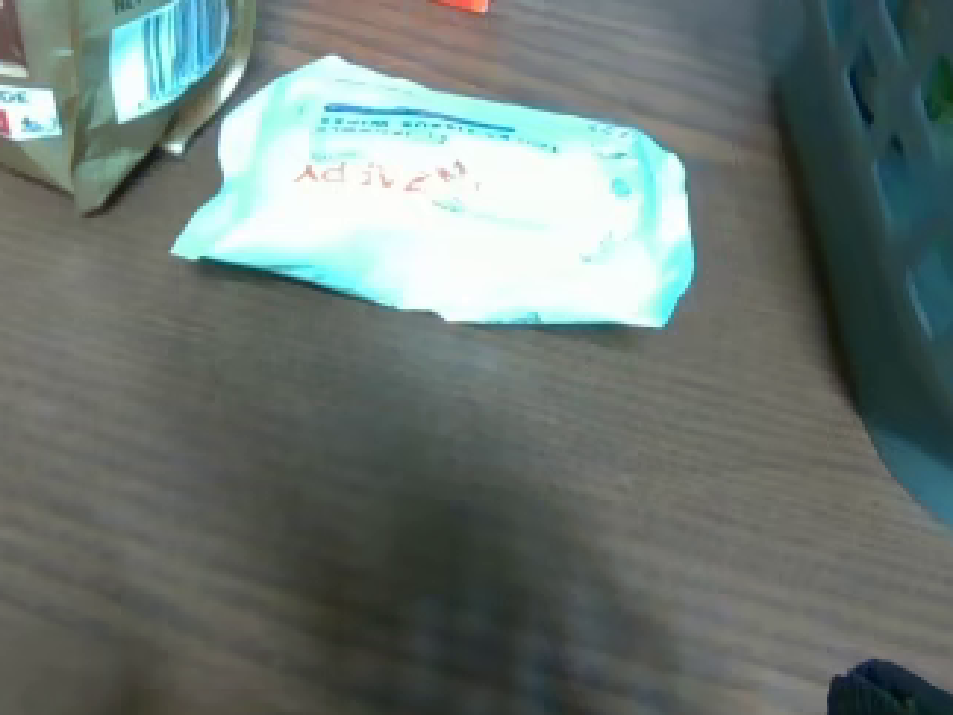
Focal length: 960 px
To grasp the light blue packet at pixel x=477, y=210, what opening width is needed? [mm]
It measures about 58 mm.
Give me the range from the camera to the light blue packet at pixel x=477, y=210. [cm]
That's 23.5 cm.
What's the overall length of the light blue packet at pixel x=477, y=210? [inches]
My estimate is 5.0 in.
